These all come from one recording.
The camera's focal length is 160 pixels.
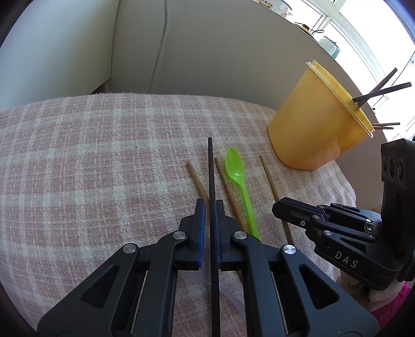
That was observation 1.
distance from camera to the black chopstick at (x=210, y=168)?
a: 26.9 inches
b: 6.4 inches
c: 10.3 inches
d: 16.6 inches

b

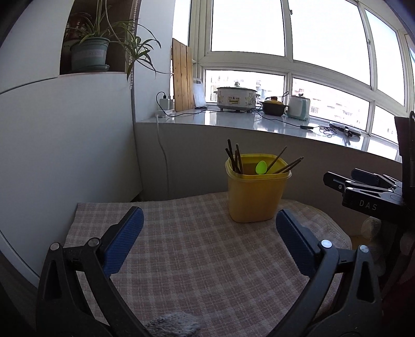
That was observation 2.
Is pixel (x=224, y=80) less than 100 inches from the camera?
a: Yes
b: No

a

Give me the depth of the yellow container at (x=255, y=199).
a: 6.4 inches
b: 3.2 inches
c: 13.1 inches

c

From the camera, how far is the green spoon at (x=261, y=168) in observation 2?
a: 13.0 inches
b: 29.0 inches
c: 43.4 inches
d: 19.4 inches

a

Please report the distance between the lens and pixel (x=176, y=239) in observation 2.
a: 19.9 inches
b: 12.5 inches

b

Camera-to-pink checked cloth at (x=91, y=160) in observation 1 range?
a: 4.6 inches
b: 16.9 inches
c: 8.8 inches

a

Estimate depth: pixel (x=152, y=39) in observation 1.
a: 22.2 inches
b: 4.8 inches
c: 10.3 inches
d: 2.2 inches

c

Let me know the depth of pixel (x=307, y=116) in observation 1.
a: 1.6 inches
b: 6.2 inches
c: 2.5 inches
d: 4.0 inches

b

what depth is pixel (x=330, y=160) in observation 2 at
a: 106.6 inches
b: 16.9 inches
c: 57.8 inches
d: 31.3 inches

b

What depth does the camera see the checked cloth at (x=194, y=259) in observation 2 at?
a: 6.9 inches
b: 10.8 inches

b

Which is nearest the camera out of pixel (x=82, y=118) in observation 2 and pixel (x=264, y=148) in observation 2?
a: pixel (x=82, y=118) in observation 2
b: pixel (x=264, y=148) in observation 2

a

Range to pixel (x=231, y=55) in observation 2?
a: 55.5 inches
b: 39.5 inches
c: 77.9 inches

b

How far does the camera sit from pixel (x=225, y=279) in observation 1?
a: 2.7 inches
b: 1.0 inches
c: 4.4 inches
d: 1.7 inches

c

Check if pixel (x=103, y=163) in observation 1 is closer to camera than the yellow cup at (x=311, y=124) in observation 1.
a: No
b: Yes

b

